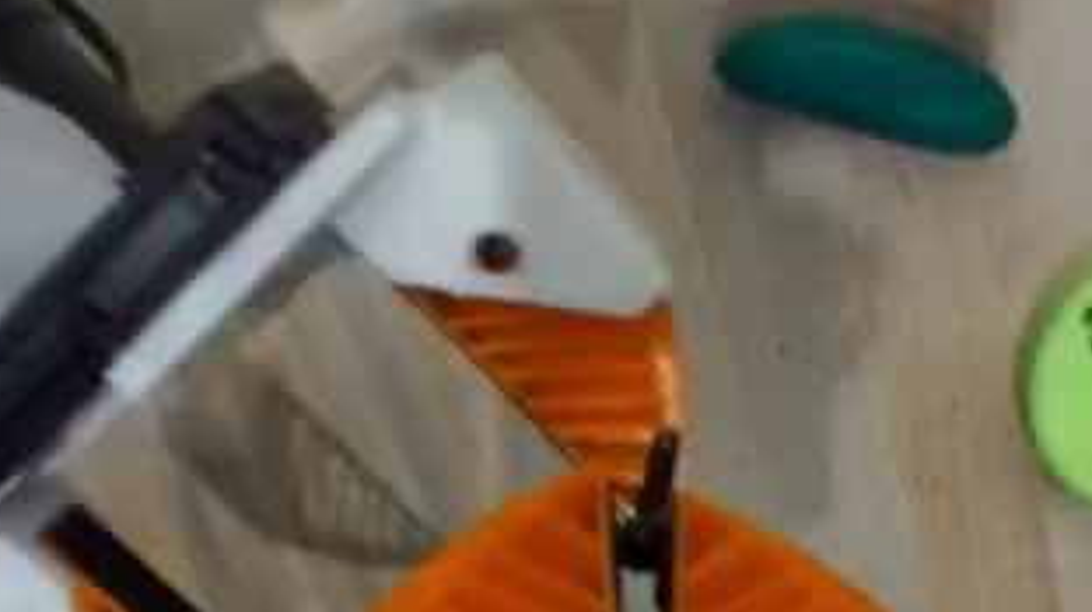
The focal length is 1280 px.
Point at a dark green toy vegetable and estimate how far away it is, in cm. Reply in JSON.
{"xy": [869, 78], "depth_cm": 36.7}
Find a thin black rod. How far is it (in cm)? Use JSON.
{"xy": [649, 526], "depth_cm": 18.2}
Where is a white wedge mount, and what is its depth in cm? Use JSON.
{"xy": [498, 215], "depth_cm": 23.0}
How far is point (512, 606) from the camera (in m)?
0.168
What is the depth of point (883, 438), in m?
0.437
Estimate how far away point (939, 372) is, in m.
0.429
